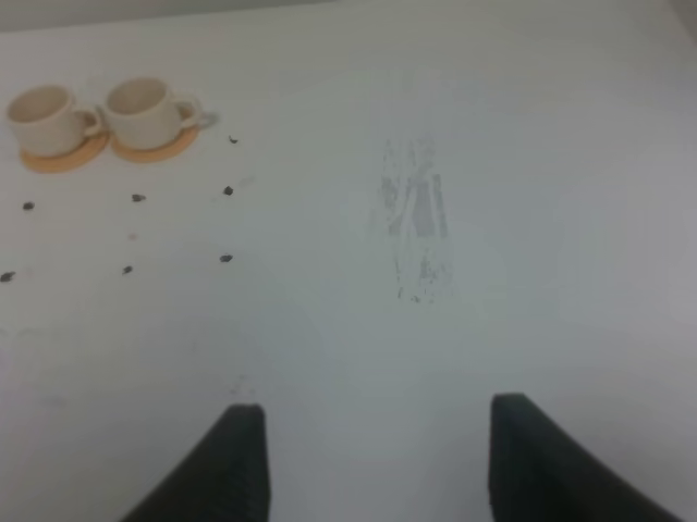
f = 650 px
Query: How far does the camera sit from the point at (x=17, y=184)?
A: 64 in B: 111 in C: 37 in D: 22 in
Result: D
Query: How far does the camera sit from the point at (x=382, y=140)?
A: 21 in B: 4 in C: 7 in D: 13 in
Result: A
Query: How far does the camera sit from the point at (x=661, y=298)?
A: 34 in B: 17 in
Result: B
